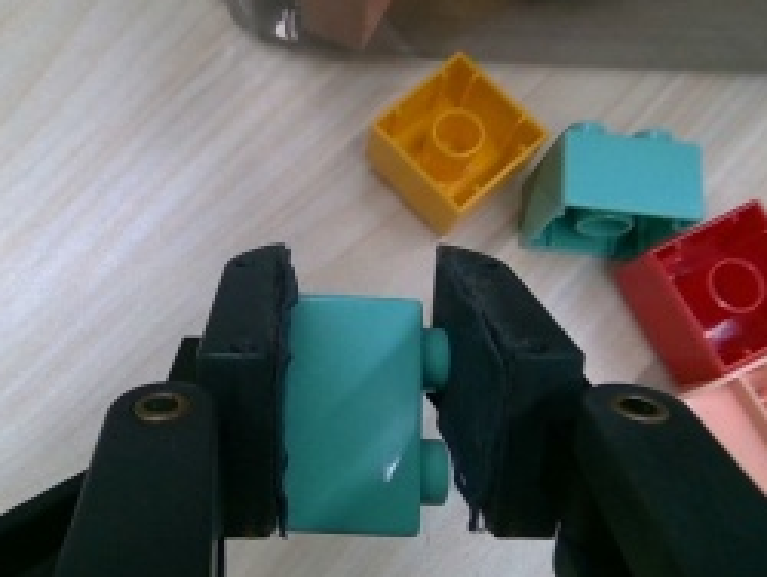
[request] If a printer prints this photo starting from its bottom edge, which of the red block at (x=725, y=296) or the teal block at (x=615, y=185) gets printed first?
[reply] The red block.
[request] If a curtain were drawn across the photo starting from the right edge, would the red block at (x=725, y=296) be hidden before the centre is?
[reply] Yes.
